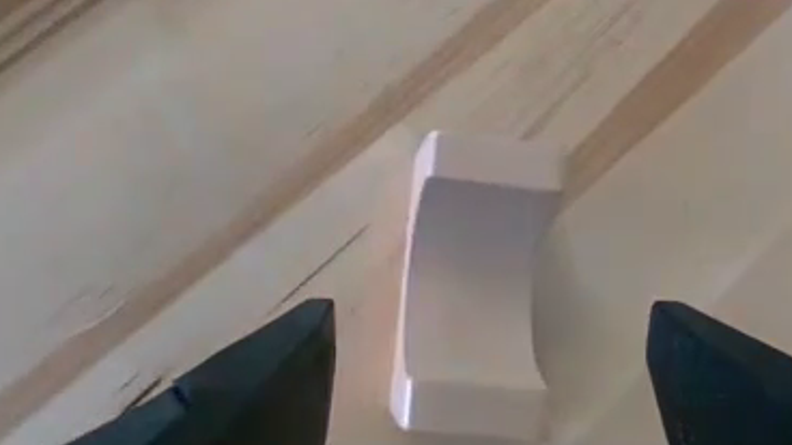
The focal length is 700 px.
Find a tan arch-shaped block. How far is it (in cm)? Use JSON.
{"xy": [476, 306], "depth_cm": 16.6}
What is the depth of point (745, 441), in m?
0.08
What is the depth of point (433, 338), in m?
0.16
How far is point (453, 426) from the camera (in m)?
0.14
